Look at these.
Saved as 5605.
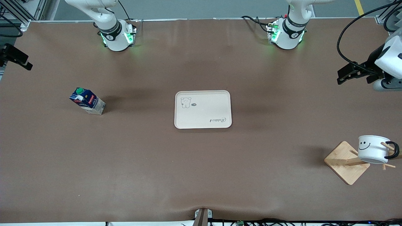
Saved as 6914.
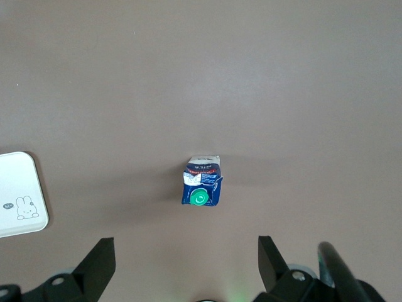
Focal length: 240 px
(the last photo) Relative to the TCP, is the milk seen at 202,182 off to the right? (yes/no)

Yes.

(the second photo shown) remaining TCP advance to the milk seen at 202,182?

Around 28.2 cm.

